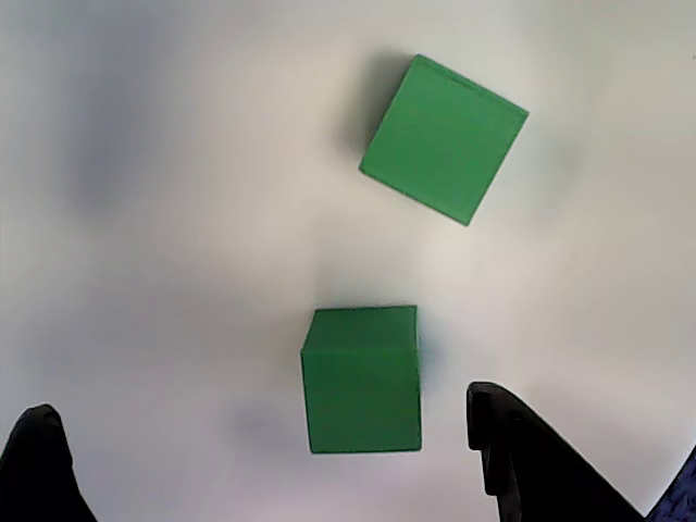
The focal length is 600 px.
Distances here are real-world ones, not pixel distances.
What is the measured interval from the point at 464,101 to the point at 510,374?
0.215 feet

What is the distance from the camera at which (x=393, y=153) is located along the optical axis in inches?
3.97

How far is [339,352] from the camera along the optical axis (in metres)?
0.104

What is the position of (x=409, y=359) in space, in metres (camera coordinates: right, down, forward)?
(0.003, 0.018, 0.105)

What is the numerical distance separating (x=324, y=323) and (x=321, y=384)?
0.017m

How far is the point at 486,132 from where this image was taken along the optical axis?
0.326 feet

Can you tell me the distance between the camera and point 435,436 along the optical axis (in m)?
0.137

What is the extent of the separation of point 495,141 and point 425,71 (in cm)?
1.7

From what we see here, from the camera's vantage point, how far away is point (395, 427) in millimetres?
106

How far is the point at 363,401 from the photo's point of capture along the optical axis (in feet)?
0.346

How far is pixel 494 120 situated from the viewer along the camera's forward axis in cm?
9.9

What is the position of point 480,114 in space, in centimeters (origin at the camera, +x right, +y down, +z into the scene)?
(1.5, -2.4, 9.9)

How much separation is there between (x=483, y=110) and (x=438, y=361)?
0.194 ft

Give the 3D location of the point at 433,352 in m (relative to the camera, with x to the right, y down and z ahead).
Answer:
(0.009, 0.021, 0.132)

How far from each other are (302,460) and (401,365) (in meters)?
0.052

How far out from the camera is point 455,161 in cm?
10.1

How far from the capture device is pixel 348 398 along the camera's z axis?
10.5cm

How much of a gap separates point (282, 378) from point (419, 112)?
0.227 ft
